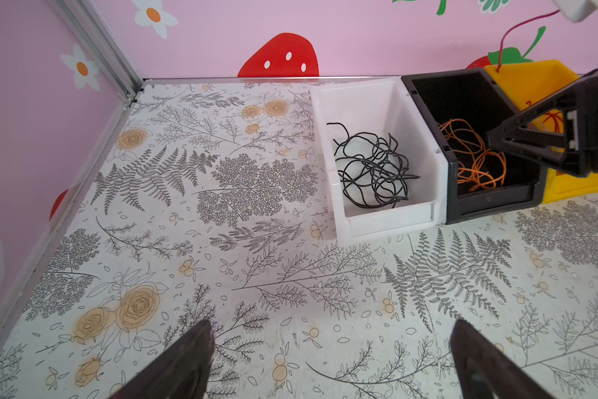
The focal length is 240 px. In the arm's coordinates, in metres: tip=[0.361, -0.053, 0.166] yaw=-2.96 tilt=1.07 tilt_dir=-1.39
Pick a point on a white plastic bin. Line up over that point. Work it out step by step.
White plastic bin: at (373, 106)
Going straight down, the gripper lands at: (330, 357)
Offset right in the image ~ 0.058 m
Offset up in the image ~ 0.268 m
Image right, in the arm's axes = (cos(yaw), sin(yaw)) = (cos(-2.96), sin(-2.96)) = (-0.984, -0.181)
Image up, in the arm's axes = (-sin(yaw), cos(yaw)) = (0.181, -0.984)
Move = offset right * image right + offset up * image up = 0.058 * (-0.984, -0.181) + 0.268 * (0.181, -0.984) = (-0.009, -0.274) m
Target = tip + move = (0.361, -0.053) + (-0.009, -0.274) = (0.352, -0.327) m
Distance to move = sqrt((-0.009)**2 + (-0.274)**2) = 0.274 m
Lined up before moving (within 0.02 m)? 0.274 >= 0.02, so no
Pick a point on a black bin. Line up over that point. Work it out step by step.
Black bin: at (464, 94)
Going straight down, the gripper lands at: (330, 357)
Offset right in the image ~ 0.194 m
Offset up in the image ~ 0.297 m
Image right, in the arm's axes = (cos(yaw), sin(yaw)) = (cos(-2.96), sin(-2.96)) = (-0.984, -0.181)
Image up, in the arm's axes = (-sin(yaw), cos(yaw)) = (0.181, -0.984)
Move = offset right * image right + offset up * image up = 0.194 * (-0.984, -0.181) + 0.297 * (0.181, -0.984) = (-0.137, -0.327) m
Target = tip + move = (0.361, -0.053) + (-0.137, -0.327) = (0.224, -0.380) m
Distance to move = sqrt((-0.137)**2 + (-0.327)**2) = 0.355 m
Lined up before moving (within 0.02 m)? 0.355 >= 0.02, so no
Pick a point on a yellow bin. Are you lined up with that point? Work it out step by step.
Yellow bin: at (527, 81)
Going straight down, the gripper lands at: (330, 357)
Offset right in the image ~ 0.289 m
Offset up in the image ~ 0.317 m
Image right, in the arm's axes = (cos(yaw), sin(yaw)) = (cos(-2.96), sin(-2.96)) = (-0.984, -0.181)
Image up, in the arm's axes = (-sin(yaw), cos(yaw)) = (0.181, -0.984)
Move = offset right * image right + offset up * image up = 0.289 * (-0.984, -0.181) + 0.317 * (0.181, -0.984) = (-0.227, -0.364) m
Target = tip + move = (0.361, -0.053) + (-0.227, -0.364) = (0.134, -0.417) m
Distance to move = sqrt((-0.227)**2 + (-0.364)**2) = 0.429 m
Lined up (within 0.02 m)? 0.429 >= 0.02, so no
